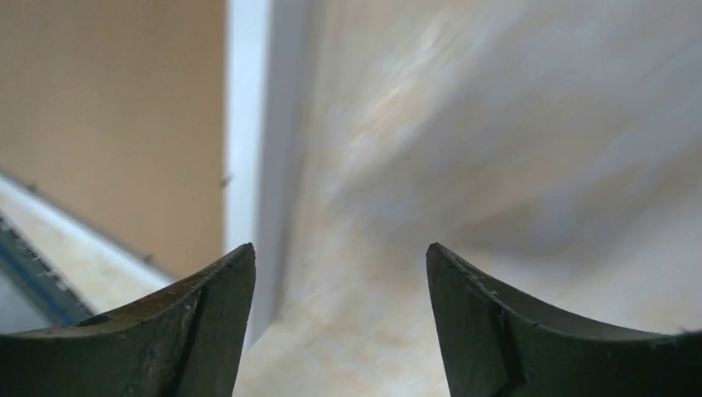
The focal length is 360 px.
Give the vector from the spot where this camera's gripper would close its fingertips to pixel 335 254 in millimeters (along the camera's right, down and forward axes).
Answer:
(-4, 8, 43)

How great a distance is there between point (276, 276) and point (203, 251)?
59 millimetres

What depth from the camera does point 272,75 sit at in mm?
151

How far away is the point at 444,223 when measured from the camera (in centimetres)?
15.5

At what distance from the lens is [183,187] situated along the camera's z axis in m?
0.222

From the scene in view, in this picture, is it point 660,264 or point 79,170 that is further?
point 79,170

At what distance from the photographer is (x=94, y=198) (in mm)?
284

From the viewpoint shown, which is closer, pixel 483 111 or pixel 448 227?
pixel 483 111

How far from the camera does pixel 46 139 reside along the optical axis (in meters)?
0.275

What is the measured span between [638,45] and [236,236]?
0.631ft

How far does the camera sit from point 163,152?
21.6 centimetres

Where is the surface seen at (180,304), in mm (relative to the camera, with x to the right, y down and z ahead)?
(-40, 24, 83)

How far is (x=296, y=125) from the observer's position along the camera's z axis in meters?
0.169

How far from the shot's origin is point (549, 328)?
0.065m

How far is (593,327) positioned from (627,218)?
0.077m

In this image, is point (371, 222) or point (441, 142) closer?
point (441, 142)

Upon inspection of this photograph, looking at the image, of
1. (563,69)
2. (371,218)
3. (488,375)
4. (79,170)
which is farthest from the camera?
(79,170)

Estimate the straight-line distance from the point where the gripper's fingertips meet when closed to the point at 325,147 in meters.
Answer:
0.049

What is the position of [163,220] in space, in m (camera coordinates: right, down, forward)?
(-0.132, 0.014, 0.250)

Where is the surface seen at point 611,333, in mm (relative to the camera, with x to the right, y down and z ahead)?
(44, 22, 59)

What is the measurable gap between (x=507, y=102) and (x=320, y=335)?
17.5 centimetres

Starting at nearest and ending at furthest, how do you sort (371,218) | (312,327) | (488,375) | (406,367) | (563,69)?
1. (488,375)
2. (563,69)
3. (371,218)
4. (406,367)
5. (312,327)

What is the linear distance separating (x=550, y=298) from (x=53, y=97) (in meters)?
0.325

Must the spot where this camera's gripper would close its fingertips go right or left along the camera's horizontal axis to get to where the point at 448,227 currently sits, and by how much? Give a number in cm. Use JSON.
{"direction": "right", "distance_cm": 4.6}

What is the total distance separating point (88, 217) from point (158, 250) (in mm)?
88

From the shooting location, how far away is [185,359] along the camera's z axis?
0.270 ft

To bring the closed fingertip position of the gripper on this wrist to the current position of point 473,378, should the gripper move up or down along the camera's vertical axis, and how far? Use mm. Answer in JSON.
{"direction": "down", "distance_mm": 27}
